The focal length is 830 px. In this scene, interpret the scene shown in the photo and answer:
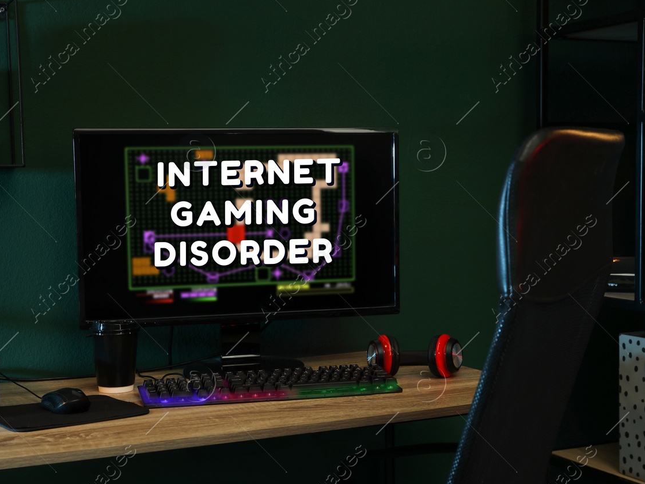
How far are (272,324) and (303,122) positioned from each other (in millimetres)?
538

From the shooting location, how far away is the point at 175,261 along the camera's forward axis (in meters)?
1.85

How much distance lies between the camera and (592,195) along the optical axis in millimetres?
990

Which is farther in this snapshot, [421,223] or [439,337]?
[421,223]

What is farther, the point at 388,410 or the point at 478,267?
the point at 478,267

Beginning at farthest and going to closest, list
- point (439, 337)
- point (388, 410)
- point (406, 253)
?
point (406, 253) → point (439, 337) → point (388, 410)

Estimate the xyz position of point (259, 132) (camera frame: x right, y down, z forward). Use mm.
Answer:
(-144, -248, 1895)

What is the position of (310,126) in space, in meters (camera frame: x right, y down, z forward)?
(-0.03, -0.31, 2.21)

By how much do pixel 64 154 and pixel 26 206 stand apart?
15 cm

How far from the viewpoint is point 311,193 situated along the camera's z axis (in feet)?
6.42

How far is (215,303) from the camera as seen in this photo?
1891 millimetres

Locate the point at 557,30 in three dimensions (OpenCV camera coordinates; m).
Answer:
(0.67, -0.60, 2.38)

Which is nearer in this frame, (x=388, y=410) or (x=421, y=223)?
(x=388, y=410)

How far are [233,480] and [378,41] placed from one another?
1238 millimetres

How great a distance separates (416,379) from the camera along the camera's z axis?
1.84 metres

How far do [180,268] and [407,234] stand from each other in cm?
73

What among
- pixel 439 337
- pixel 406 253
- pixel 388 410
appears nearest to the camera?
pixel 388 410

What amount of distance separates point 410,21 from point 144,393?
1.29 meters

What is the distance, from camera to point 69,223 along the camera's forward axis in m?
1.96

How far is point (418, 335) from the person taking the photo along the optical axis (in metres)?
2.35

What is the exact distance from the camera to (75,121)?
1.95m

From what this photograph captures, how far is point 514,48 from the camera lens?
2.47 meters

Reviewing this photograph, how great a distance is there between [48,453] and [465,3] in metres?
1.72
